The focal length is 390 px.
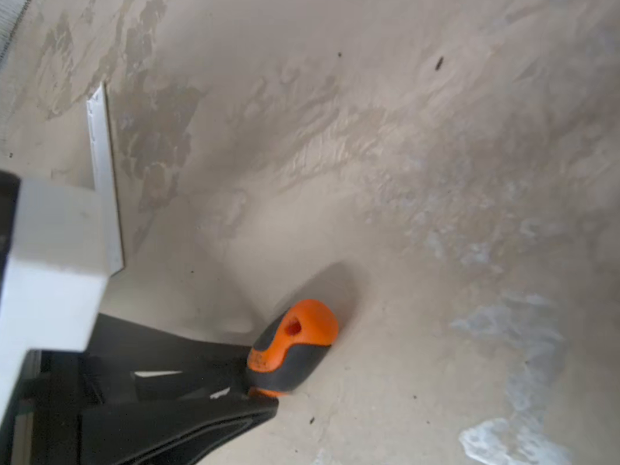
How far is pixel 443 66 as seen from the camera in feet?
0.519

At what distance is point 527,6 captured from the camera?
5.69 inches

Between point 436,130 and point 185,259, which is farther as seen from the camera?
point 185,259

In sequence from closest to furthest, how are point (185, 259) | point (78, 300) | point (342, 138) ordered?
point (78, 300) → point (342, 138) → point (185, 259)

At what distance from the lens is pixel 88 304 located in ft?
0.279

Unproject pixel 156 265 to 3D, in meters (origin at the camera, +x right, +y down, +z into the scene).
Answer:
(-0.106, 0.021, 0.257)

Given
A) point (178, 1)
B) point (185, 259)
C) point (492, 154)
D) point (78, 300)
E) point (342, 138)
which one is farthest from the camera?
point (178, 1)

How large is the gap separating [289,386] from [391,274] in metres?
0.059

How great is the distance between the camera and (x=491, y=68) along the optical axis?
0.148m

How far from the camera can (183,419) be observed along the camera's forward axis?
5.44 inches

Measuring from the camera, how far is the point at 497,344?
13.7cm

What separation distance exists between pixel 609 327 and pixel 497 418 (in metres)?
0.041

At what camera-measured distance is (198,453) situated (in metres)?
0.155

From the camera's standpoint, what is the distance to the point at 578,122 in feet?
0.434

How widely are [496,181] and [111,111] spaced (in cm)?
29.2

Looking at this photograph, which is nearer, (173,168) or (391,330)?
(391,330)

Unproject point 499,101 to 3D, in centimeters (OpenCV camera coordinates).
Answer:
(6.2, -4.0, 14.6)

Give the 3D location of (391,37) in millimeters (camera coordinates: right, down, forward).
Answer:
(31, -73, 172)

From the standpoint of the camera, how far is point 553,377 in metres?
0.127

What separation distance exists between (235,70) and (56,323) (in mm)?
177

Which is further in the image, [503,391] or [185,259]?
[185,259]

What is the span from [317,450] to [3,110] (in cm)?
59.8

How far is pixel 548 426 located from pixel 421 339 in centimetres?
4.4
